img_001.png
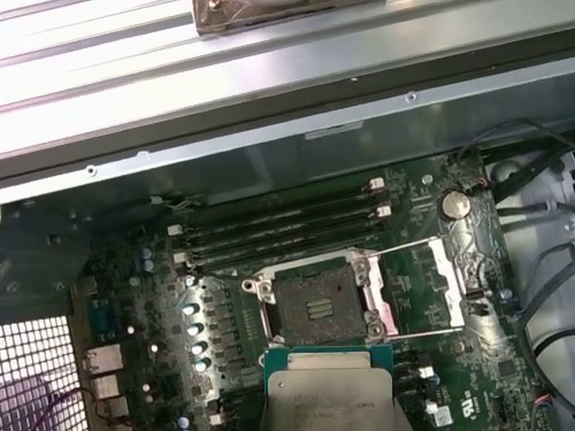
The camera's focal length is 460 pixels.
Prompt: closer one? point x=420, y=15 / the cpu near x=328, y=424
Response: cpu near x=328, y=424

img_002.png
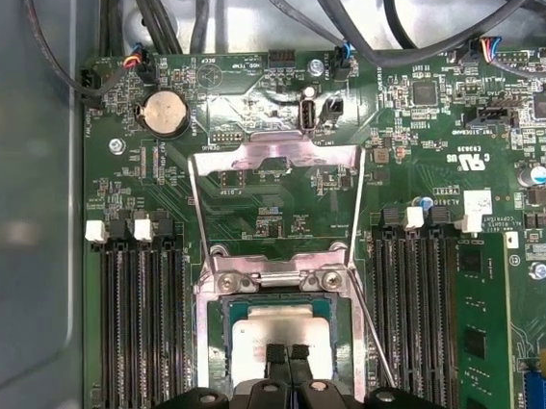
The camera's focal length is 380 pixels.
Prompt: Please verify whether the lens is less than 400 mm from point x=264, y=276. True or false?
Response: True

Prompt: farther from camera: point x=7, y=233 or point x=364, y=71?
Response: point x=364, y=71

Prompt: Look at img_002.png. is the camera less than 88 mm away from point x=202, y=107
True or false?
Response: False

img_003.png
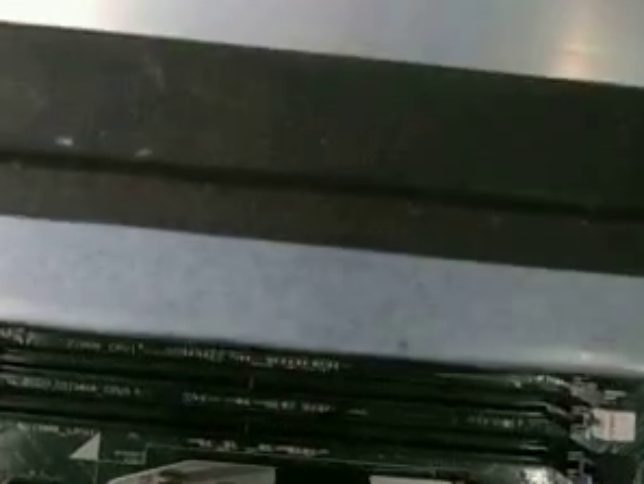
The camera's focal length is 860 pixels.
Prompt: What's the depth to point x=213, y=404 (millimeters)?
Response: 201

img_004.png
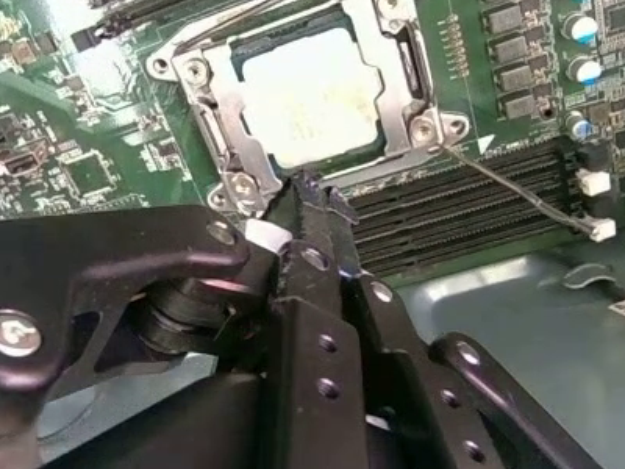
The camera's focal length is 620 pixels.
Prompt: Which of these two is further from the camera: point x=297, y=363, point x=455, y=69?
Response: point x=455, y=69

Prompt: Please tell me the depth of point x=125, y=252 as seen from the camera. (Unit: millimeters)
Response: 91

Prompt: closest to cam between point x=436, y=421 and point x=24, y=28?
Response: point x=436, y=421

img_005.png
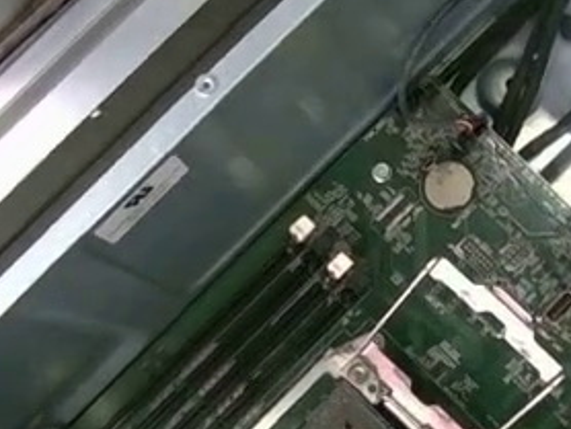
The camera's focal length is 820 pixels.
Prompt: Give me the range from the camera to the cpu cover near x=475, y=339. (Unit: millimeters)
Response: 317

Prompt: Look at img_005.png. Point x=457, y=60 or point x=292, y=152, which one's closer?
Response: point x=292, y=152

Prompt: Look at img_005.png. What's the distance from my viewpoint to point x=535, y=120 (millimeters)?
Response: 350

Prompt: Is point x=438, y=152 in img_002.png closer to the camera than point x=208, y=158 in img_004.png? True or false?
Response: True

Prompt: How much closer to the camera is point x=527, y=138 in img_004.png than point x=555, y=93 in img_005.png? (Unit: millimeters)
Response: 117

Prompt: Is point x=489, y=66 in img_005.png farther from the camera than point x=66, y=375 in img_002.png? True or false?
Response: True

